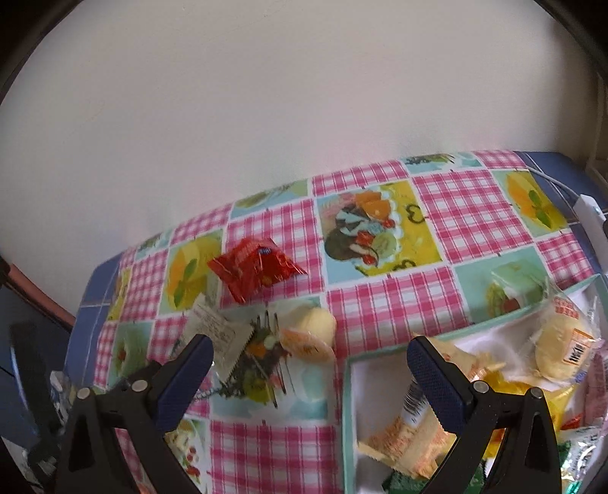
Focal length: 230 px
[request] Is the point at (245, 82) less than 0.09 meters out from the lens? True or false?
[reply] false
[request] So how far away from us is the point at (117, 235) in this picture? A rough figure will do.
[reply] 40 centimeters
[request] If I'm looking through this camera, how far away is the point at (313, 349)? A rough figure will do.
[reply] 17 centimeters
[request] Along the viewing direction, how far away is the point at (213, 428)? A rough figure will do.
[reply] 17 centimeters
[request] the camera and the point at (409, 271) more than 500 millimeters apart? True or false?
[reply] false
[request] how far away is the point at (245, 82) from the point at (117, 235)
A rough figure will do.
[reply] 43 centimeters
